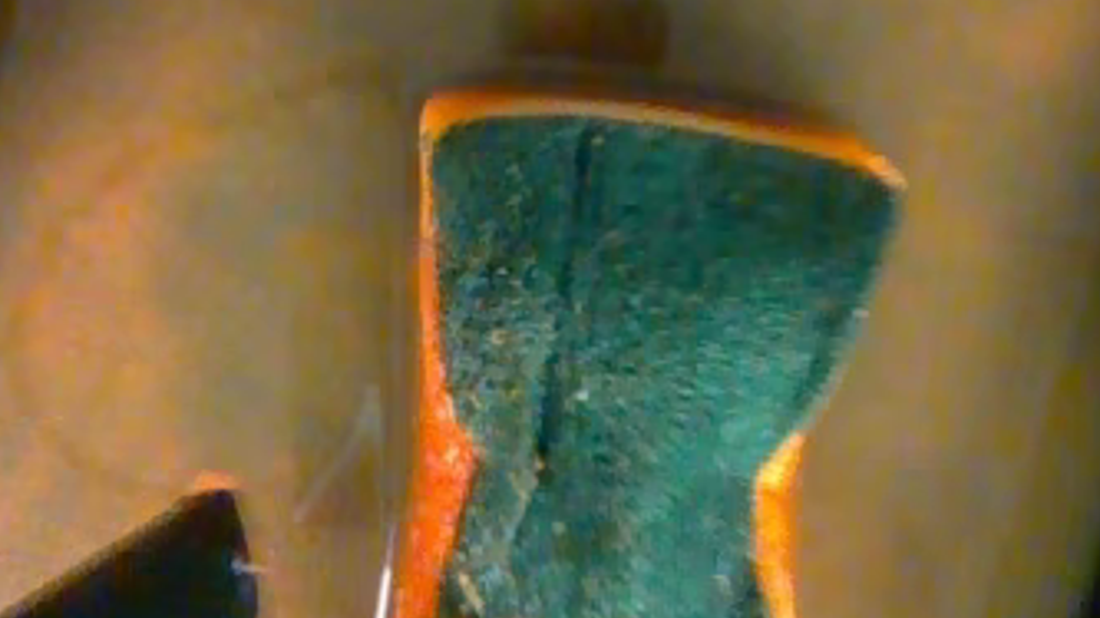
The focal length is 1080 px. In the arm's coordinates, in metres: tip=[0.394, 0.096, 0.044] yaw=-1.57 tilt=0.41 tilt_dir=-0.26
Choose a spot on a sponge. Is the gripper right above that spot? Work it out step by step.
Sponge: at (649, 236)
Spot straight below the gripper: (665, 455)
Gap right in the picture ≈ -0.002 m
Gap up in the picture ≈ 0.025 m
Picture right, in the arm's axes = (cos(yaw), sin(yaw)) = (cos(-1.57), sin(-1.57)) = (0.001, -1.000)
Picture up, in the arm's axes = (-sin(yaw), cos(yaw)) = (1.000, 0.001)
Move = gap right × picture right + gap up × picture up = -0.002 × (0.001, -1.000) + 0.025 × (1.000, 0.001) = (0.025, 0.002) m
Target = tip + move = (0.394, 0.096) + (0.025, 0.002) = (0.419, 0.098) m
Distance to move = √(0.025² + 0.002²) = 0.025 m
Lined up (within 0.02 m)? 0.025 ≥ 0.02, so no
